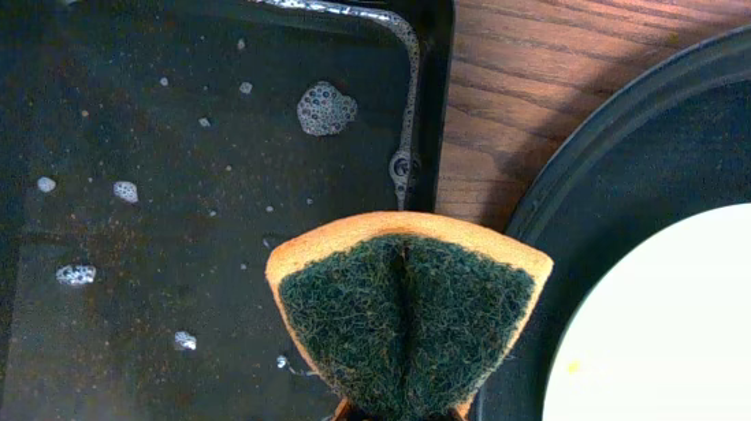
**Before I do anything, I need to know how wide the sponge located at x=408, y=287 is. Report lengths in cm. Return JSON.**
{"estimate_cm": 4.5}

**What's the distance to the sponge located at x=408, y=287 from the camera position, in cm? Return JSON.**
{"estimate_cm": 8.2}

